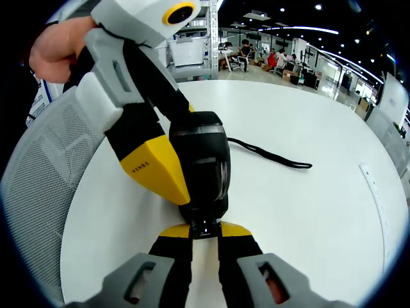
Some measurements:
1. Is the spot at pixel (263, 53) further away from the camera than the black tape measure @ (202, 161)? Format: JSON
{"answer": true}
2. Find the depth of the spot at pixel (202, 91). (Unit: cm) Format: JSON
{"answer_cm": 37}
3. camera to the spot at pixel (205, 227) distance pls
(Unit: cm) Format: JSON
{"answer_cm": 10}
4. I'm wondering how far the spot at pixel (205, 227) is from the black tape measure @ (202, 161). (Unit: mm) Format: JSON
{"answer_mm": 58}
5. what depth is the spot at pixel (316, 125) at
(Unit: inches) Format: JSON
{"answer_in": 10}
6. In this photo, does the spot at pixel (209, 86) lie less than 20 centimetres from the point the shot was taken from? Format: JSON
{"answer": false}
